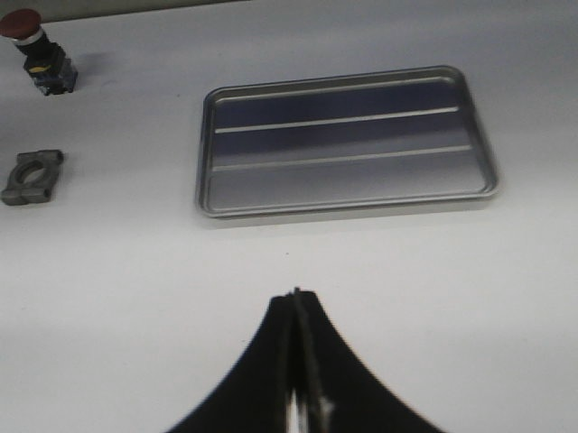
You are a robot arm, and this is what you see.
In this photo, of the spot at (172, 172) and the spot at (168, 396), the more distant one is the spot at (172, 172).
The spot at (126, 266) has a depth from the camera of 34 cm.
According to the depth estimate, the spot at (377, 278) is 31 cm from the camera.
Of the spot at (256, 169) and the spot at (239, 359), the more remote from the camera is the spot at (256, 169).
